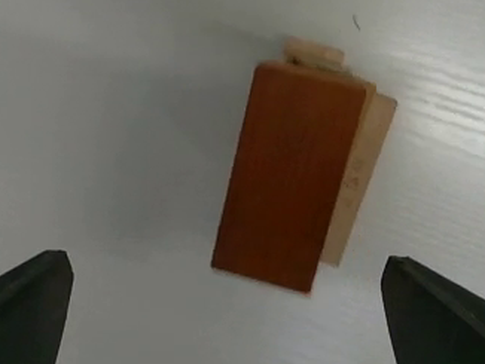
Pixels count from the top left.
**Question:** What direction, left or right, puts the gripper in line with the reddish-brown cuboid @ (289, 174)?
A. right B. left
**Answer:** A.

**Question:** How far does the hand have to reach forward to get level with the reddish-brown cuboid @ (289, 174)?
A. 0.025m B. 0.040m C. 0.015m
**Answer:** A.

